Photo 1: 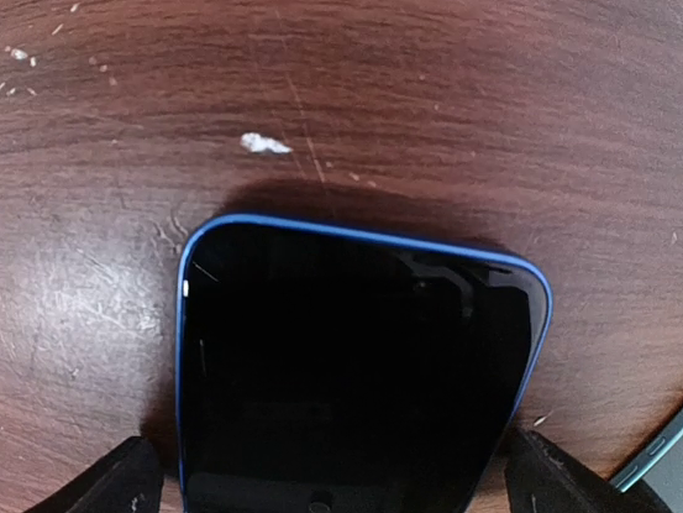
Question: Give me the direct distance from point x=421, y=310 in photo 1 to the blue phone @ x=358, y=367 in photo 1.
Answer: 0.017 m

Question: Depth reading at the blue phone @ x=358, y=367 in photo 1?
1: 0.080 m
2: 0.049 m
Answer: 1

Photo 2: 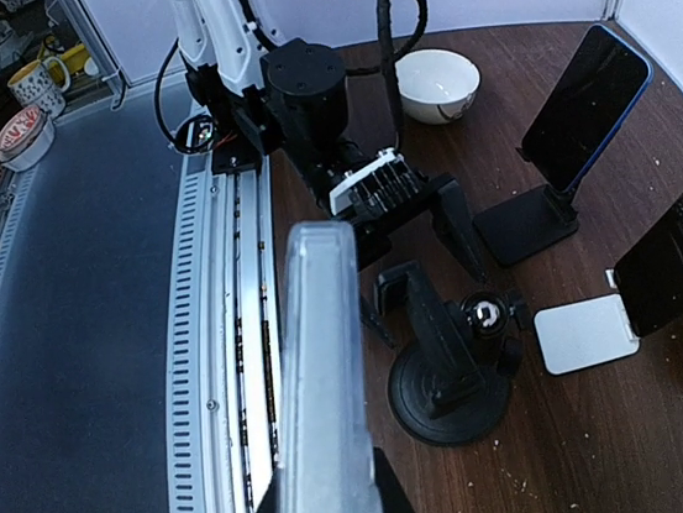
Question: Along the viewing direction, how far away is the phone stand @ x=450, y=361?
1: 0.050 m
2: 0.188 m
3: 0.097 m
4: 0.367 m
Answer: 2

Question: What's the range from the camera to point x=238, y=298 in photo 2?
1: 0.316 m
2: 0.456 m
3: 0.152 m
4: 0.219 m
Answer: 2

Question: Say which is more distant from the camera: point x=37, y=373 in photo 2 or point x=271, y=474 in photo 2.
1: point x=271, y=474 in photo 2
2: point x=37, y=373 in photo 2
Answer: 2

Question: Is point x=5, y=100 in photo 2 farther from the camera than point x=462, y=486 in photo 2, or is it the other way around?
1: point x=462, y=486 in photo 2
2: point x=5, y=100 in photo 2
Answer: 2

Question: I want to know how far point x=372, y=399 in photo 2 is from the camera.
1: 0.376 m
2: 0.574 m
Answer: 1

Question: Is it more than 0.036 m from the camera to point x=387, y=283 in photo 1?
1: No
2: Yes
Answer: 2

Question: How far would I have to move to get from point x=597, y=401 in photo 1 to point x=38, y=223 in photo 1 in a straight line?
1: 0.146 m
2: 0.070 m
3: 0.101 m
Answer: 1

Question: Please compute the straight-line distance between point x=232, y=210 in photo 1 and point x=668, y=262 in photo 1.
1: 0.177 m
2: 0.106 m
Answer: 2

